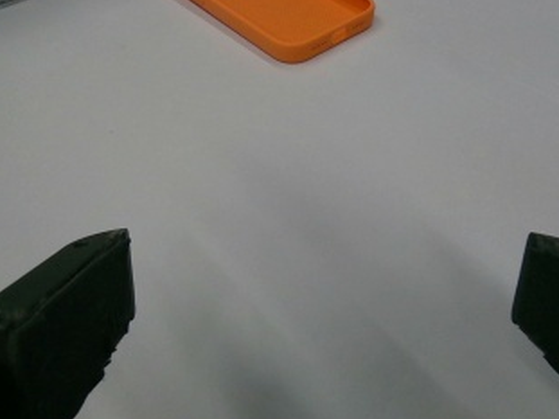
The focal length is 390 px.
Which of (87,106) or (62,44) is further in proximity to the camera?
(62,44)

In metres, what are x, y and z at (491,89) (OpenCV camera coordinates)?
(0.105, -0.060, 0.192)

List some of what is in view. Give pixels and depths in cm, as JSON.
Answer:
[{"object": "orange phone case", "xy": [286, 22], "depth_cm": 23.2}]

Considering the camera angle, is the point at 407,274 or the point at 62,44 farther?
the point at 62,44

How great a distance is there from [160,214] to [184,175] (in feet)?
0.071

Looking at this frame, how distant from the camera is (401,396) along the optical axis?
116 mm

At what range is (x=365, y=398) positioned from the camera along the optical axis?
0.382ft

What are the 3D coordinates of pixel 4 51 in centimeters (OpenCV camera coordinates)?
(-16.6, -9.5, 23.6)

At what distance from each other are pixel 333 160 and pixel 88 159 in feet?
0.367

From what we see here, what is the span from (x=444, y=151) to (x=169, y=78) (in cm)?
14.5

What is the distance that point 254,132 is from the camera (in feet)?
0.604

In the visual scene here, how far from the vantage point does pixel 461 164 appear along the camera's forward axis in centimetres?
16.6

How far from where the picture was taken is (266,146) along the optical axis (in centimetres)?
17.8

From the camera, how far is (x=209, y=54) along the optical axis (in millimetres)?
221

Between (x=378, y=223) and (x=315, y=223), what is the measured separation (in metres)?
0.024

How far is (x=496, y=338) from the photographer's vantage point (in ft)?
0.407

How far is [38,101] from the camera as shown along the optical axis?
20.7cm

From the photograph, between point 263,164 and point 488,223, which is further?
point 263,164
